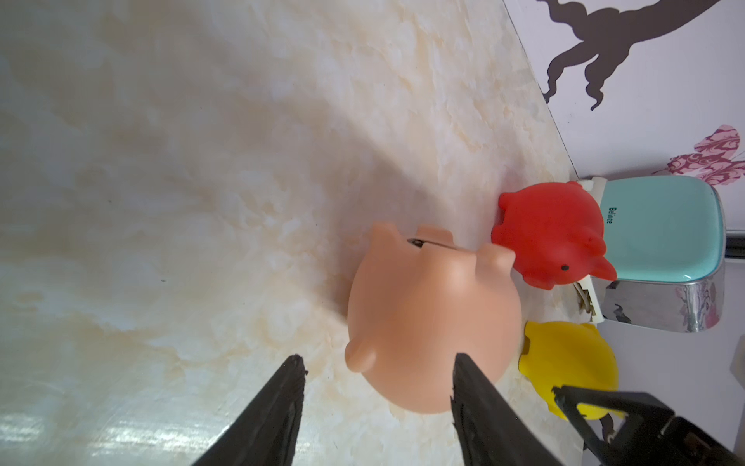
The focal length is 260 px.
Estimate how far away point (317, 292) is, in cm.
18.4
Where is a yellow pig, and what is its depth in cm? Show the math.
Pixel: (565, 363)
Endpoints: (532, 385), (600, 335)
Size in the image = sqrt((600 - 532)^2 + (385 - 335)^2) = 84 px
Actual size: about 11.0 cm
Depth = focal length * actual size / size in the image = 260 * 11.0 / 84 = 34.0 cm
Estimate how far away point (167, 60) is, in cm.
13.1
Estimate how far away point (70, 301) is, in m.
0.112
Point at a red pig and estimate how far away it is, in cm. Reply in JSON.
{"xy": [552, 238], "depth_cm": 27.5}
